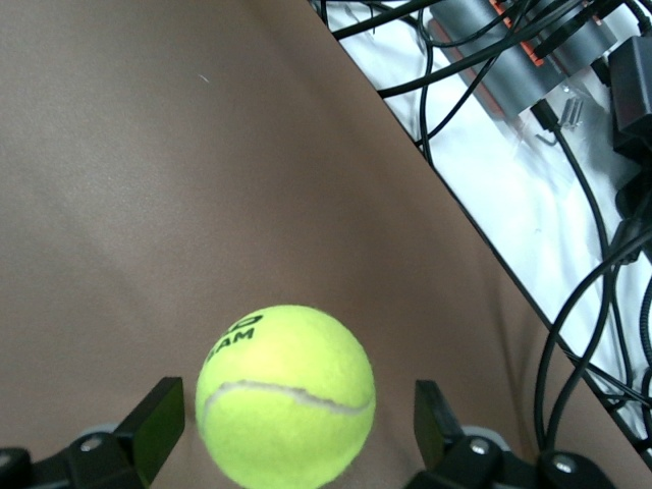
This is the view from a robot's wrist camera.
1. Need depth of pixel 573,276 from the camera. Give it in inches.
10.0
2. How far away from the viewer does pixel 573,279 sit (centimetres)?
25.4
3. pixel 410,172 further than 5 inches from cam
Yes.
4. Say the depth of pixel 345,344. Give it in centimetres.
13.3
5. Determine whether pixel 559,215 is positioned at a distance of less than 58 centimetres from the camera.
Yes.
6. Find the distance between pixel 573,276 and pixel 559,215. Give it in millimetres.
42
